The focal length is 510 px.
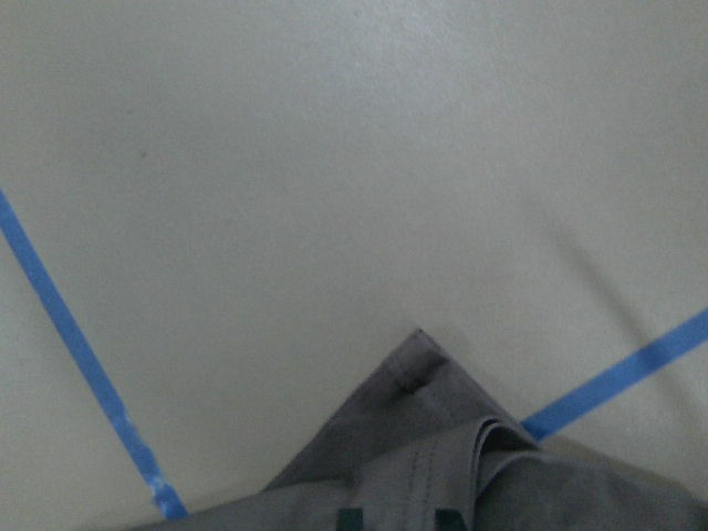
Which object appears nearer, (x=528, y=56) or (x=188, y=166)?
(x=528, y=56)

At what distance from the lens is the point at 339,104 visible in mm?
220

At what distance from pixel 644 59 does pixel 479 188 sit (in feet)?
0.269

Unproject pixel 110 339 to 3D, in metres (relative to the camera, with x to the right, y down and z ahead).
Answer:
(-0.113, 0.035, 0.235)

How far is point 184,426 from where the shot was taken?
228mm

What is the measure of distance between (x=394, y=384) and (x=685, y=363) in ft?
0.368

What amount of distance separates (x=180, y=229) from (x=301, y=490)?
12.4 centimetres

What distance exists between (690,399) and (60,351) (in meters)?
0.271

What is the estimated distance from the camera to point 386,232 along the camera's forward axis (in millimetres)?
210

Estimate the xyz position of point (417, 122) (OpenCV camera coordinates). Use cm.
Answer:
(2.6, -5.9, 21.4)

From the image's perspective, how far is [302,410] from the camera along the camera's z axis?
0.718ft

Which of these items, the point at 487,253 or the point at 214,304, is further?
the point at 214,304

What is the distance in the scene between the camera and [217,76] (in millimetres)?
231

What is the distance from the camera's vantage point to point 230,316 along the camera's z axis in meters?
0.225

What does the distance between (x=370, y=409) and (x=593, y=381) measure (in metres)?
0.089

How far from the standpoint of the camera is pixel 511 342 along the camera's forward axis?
20.2 cm

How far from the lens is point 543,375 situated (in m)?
0.202

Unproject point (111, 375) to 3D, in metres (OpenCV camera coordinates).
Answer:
(-0.112, 0.051, 0.235)

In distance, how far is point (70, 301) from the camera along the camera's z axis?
0.787 ft

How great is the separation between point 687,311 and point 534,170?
0.079m
